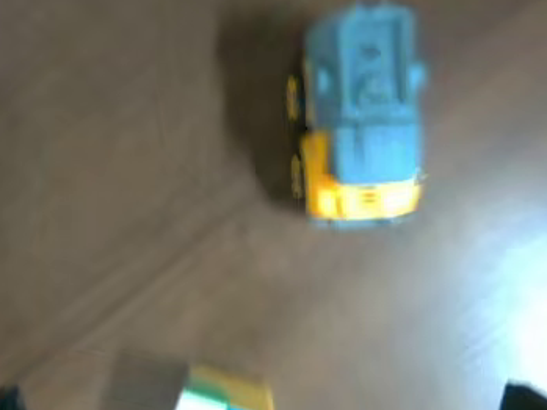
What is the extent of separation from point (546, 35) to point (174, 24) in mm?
222

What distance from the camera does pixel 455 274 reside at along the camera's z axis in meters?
0.31

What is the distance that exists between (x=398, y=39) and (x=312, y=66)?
4.2cm

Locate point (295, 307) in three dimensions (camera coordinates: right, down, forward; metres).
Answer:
(0.013, 0.062, 0.304)

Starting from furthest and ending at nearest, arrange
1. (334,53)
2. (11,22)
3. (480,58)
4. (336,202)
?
(480,58), (11,22), (336,202), (334,53)

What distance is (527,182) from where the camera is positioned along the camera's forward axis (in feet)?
1.03

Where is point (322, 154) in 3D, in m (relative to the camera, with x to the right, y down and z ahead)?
(0.023, -0.025, 0.252)

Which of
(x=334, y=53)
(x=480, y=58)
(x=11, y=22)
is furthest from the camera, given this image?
(x=480, y=58)

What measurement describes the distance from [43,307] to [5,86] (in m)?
0.13

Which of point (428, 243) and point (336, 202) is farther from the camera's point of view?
point (428, 243)

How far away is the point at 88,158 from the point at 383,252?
0.601ft

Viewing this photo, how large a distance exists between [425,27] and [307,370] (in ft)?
0.71

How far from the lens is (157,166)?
11.71 inches

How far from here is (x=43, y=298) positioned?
0.29 meters

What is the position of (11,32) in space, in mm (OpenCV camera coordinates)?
(-152, -100, 291)

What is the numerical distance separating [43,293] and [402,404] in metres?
0.23

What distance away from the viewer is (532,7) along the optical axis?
31.5 cm

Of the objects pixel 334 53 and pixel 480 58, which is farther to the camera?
pixel 480 58

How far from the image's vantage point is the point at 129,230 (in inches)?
11.66

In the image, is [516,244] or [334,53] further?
[516,244]

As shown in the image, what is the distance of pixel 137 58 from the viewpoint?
0.973 feet

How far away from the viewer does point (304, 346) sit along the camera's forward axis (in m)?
0.30

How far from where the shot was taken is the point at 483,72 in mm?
312
